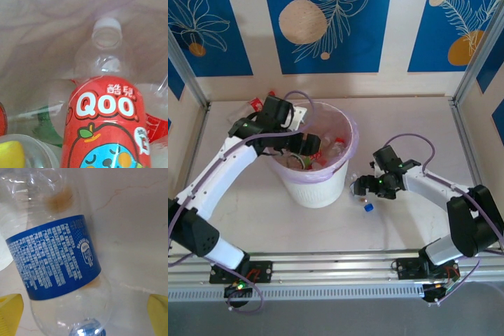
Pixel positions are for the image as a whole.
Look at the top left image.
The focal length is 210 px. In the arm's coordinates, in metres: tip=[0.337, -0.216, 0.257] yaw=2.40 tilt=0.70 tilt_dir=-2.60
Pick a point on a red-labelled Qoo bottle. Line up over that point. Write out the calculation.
Red-labelled Qoo bottle: at (105, 143)
Where the gripper would land: (106, 145)
Error right in the picture: about 0.000 m
Error up in the picture: about 0.000 m
Picture right, in the arm's axes = (cos(yaw), sin(yaw)) = (cos(2.40), sin(2.40)) = (-0.737, 0.675)
Picture up, in the arm's axes = (-sin(yaw), cos(yaw)) = (-0.675, -0.737)
Move = error right * picture right + error up * picture up = 0.000 * (-0.737, 0.675) + 0.000 * (-0.675, -0.737) = (0.000, 0.000) m
Goal = tip + move = (0.337, -0.216) + (0.000, 0.000) = (0.337, -0.216) m
Length of the move = sqrt(0.000^2 + 0.000^2) = 0.000 m
Lined up before moving (within 0.02 m)? 0.000 < 0.02, so yes
